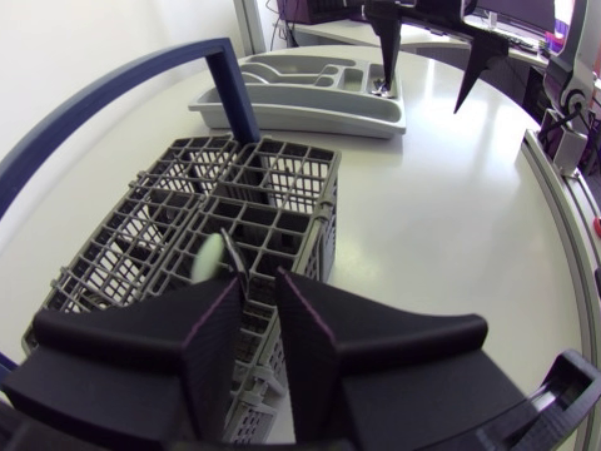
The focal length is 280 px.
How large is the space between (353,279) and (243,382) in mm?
174

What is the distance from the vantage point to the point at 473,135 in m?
0.401

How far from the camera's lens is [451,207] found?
308 mm

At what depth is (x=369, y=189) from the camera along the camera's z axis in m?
0.337

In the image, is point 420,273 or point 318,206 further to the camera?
point 420,273

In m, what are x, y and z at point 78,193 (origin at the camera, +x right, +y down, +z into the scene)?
(-0.397, -0.051, 0.394)

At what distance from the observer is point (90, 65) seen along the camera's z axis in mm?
455

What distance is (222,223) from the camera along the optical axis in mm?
162

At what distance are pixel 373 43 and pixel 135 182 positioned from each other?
92.8 cm

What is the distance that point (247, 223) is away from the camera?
157mm

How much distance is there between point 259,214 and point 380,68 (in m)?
0.545

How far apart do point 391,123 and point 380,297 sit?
246mm

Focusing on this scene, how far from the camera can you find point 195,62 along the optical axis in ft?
2.809

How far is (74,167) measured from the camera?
46.1 centimetres

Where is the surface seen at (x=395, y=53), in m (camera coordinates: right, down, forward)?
(0.104, -0.173, 0.244)

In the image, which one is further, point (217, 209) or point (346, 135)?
point (346, 135)

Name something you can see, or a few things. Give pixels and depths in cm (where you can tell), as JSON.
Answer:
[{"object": "slim utensil", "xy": [209, 254]}, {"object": "tray", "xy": [297, 112], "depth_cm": 39.0}]

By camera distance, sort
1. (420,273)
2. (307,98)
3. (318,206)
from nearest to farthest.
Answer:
(318,206) < (420,273) < (307,98)
